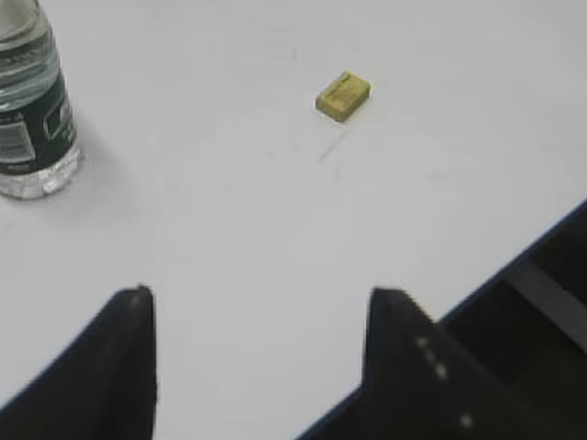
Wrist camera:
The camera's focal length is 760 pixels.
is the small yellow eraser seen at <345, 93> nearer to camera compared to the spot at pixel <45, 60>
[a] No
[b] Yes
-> a
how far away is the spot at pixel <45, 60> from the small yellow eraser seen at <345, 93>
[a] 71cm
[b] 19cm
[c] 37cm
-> b
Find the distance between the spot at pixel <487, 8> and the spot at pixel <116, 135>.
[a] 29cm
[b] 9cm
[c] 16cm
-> a
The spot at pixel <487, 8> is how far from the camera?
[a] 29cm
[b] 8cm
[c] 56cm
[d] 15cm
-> c
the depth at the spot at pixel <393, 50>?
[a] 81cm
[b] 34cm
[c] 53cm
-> c
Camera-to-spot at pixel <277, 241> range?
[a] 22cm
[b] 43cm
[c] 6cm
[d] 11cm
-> b
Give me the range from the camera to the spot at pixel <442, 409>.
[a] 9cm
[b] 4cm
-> a
